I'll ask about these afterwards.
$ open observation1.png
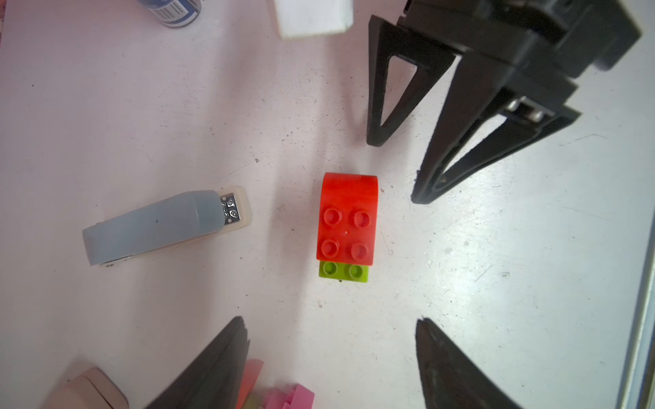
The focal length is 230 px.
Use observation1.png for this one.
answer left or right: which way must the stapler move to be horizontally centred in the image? Right
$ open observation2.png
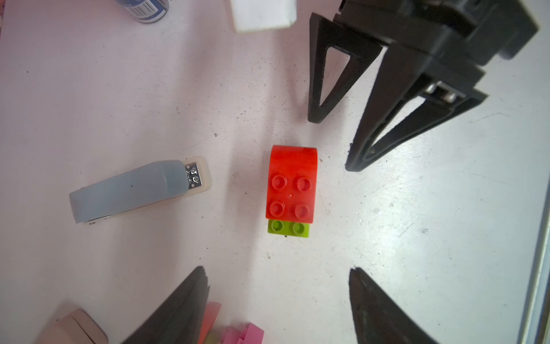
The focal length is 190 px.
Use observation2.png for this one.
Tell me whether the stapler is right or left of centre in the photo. Left
